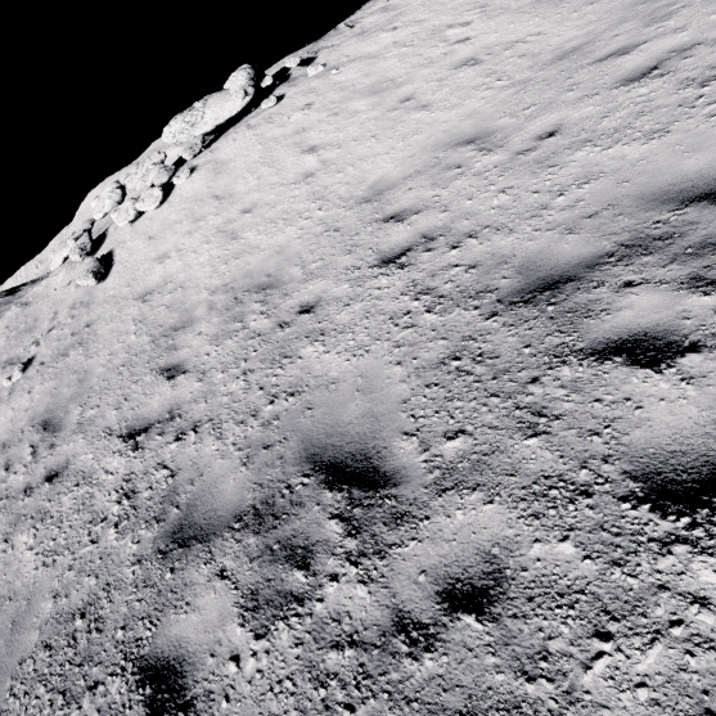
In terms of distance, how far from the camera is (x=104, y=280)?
10.1 metres

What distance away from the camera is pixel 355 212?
22.9 feet

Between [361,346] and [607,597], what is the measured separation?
3.18 m

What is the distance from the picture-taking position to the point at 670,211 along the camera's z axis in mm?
3646

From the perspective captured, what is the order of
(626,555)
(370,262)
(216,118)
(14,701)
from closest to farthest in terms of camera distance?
(626,555)
(14,701)
(370,262)
(216,118)

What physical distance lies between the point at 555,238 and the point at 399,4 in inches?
507

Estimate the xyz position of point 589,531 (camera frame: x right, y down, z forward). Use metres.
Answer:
(1.30, 0.97, 2.29)

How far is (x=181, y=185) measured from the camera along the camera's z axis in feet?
36.1

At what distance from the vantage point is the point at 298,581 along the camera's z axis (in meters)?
3.05

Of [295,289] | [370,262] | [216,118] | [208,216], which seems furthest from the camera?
[216,118]

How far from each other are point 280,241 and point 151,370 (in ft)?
10.3

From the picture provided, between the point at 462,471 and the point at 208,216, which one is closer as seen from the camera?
the point at 462,471

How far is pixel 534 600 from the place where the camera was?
221 cm

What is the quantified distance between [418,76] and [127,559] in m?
10.2

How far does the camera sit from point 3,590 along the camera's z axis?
15.4ft

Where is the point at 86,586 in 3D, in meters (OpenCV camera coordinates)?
(-2.62, 2.21, 4.10)

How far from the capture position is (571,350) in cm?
318

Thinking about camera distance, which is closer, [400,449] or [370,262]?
[400,449]

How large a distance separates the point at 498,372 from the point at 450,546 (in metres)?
1.46

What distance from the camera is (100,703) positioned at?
3.12m

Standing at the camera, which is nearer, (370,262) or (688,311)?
(688,311)

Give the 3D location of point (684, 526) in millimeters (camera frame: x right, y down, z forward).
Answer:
(1687, 867, 2086)

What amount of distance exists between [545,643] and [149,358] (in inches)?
261
